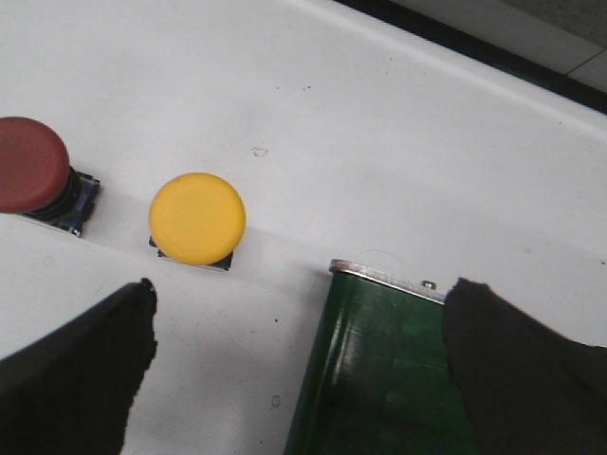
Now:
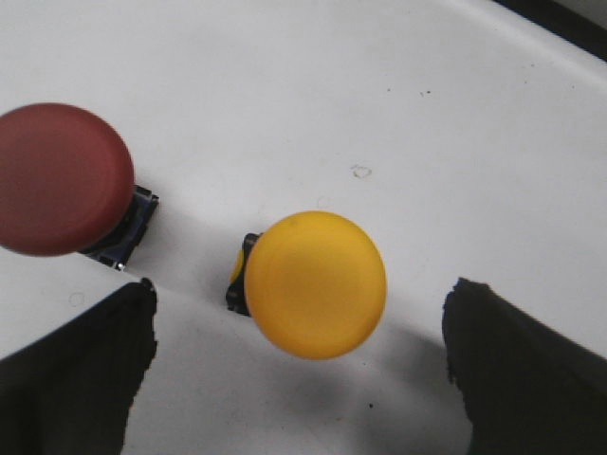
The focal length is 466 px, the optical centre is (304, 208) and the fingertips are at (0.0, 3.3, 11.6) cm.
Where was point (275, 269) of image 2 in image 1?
[166, 210]
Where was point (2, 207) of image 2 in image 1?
out of view
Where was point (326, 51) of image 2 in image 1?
[225, 61]
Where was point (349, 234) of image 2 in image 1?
[216, 185]
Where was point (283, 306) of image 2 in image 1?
[173, 232]
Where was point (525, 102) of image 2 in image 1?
[387, 89]
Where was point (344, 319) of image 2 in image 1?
[215, 237]
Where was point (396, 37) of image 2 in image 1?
[281, 46]
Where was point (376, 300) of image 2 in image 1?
[236, 224]
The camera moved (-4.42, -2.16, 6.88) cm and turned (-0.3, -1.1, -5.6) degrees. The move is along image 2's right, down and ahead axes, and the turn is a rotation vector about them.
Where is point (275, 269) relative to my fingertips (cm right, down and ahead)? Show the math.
In image 1: (166, 210)
Lens distortion: small
Without the rotation = (166, 210) rotated by (0.3, 1.1, 5.6) degrees = (176, 195)
Parallax in x = 176 − 275 = -99 px
Pixels from centre = 176 − 304 = -128 px
Depth = (focal length × move right − pixels from centre × move ahead) / parallax = (466 × (-4.42) − (-128) × 6.88) / (-99) = (-2059.72 − (-880.64)) / (-99) = -1179.08 / (-99) = 11.9 cm
Right of the camera = (x − centre x) × depth / focal length = (275 − 304) × 11.9 / 466 = -0.7 cm
Down from the camera = (y − centre y) × depth / focal length = (269 − 208) × 11.9 / 466 = 1.6 cm
Offset = (right, down, depth) − fingertips = (-0.7, 1.6, 11.9) − (0.0, 3.3, 11.6) = (-0.7, -1.7, 0.3) cm
Would the fingertips close on that exact spot? maybe
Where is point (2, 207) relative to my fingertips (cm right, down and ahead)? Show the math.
In image 1: out of view, so can't triangulate
Estimated depth ≈ 11.2 cm
Right of the camera = (x − centre x) × depth / focal length = (2 − 304) × 11.2 / 466 = -7.3 cm
Down from the camera = (y − centre y) × depth / focal length = (207 − 208) × 11.2 / 466 = 0.0 cm
Offset = (right, down, depth) − fingertips = (-7.3, 0.0, 11.2) − (0.0, 3.3, 11.6) = (-7.3, -3.3, -0.4) cm
Would the fingertips close on that exact spot? no
